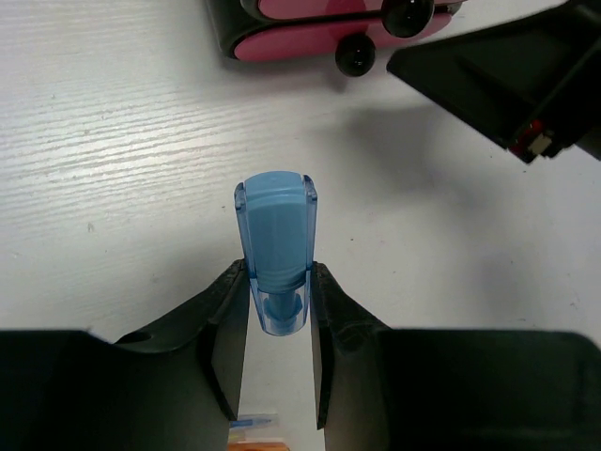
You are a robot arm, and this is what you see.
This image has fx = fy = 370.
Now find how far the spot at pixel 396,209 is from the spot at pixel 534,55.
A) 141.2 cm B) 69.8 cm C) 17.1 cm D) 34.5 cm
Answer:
C
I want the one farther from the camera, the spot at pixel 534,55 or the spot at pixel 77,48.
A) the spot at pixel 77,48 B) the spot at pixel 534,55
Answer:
A
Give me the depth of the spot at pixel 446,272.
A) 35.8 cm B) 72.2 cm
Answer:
A
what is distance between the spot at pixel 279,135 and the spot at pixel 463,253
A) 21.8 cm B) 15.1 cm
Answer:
A
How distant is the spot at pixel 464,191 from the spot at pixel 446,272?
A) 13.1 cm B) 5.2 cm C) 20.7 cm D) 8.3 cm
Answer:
D
